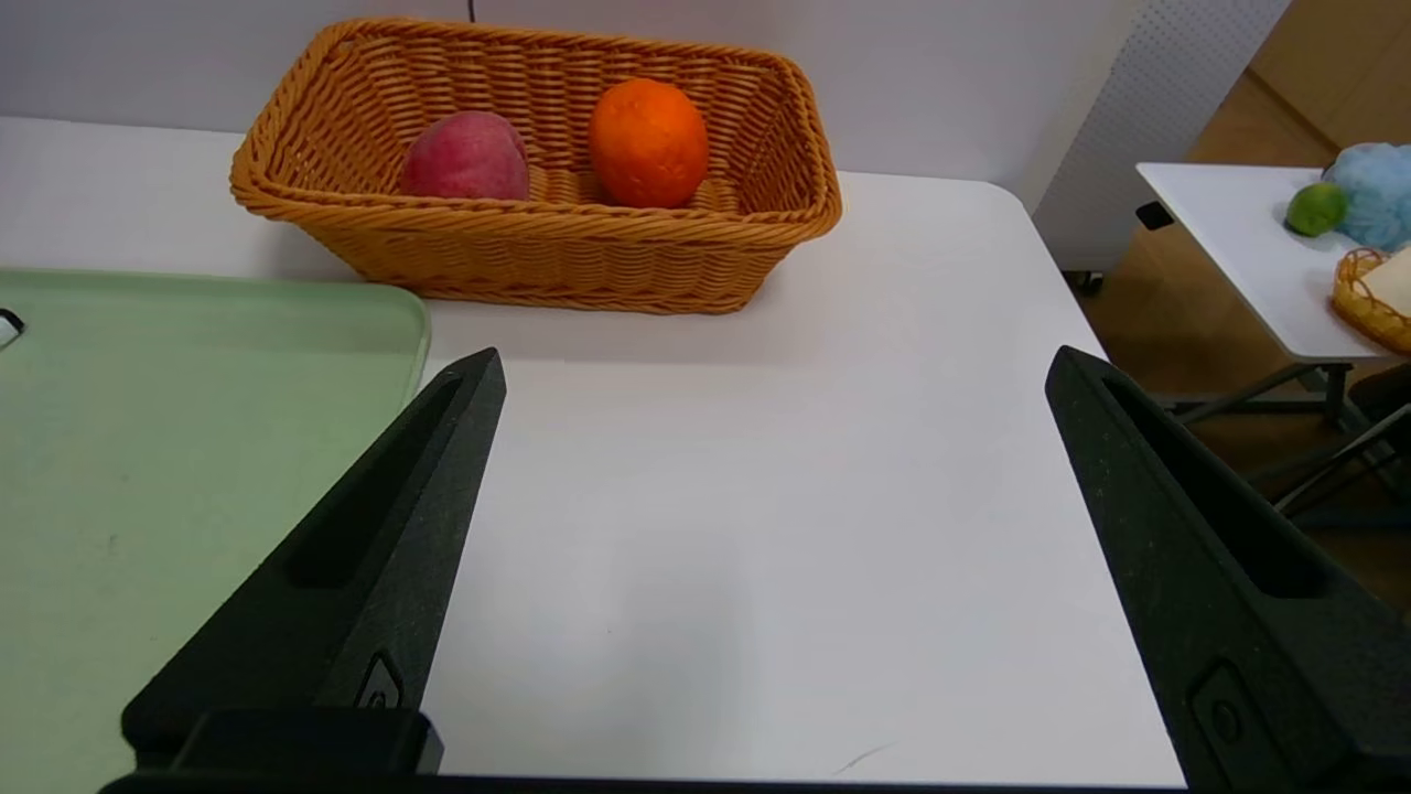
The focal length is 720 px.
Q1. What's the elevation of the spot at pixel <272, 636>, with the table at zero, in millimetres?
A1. 213 millimetres

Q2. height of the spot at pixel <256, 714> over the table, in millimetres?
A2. 217 millimetres

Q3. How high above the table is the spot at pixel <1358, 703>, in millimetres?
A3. 226 millimetres

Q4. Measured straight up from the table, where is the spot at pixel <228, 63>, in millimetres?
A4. 51 millimetres

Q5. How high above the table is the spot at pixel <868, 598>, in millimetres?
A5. 0 millimetres

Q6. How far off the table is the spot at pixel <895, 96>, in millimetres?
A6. 63 millimetres

